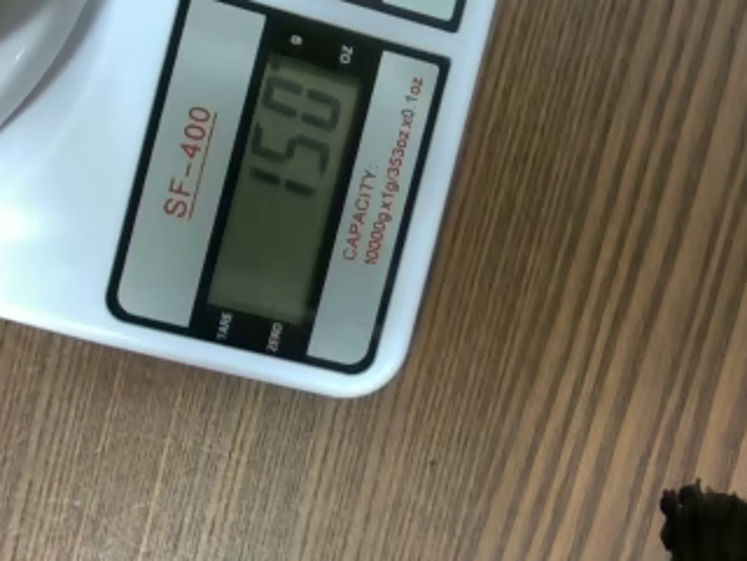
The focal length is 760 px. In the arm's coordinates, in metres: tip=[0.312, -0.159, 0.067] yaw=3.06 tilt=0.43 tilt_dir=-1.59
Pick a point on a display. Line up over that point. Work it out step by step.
Display: at (283, 197)
Spot straight below the gripper: (342, 395)
Error right in the picture: about -0.012 m
Error up in the picture: about 0.044 m
Picture right, in the arm's axes = (cos(yaw), sin(yaw)) = (cos(3.06), sin(3.06)) = (-0.997, 0.082)
Picture up, in the arm's axes = (-sin(yaw), cos(yaw)) = (-0.082, -0.997)
Move = error right * picture right + error up * picture up = -0.012 * (-0.997, 0.082) + 0.044 * (-0.082, -0.997) = (0.008, -0.045) m
New position = tip + move = (0.312, -0.159) + (0.008, -0.045) = (0.320, -0.204) m
Distance to move = sqrt(0.008^2 + (-0.045)^2) = 0.046 m
Lined up before moving (within 0.02 m)? 0.046 >= 0.02, so no
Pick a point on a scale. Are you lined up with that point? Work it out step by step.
Scale: at (150, 183)
Spot straight below the gripper: (342, 395)
Error right in the picture: about -0.038 m
Error up in the picture: about 0.047 m
Picture right, in the arm's axes = (cos(yaw), sin(yaw)) = (cos(3.06), sin(3.06)) = (-0.997, 0.082)
Picture up, in the arm's axes = (-sin(yaw), cos(yaw)) = (-0.082, -0.997)
Move = error right * picture right + error up * picture up = -0.038 * (-0.997, 0.082) + 0.047 * (-0.082, -0.997) = (0.034, -0.050) m
New position = tip + move = (0.312, -0.159) + (0.034, -0.050) = (0.346, -0.209) m
Distance to move = sqrt(0.034^2 + (-0.050)^2) = 0.060 m
Lined up (within 0.02 m)? 0.060 >= 0.02, so no
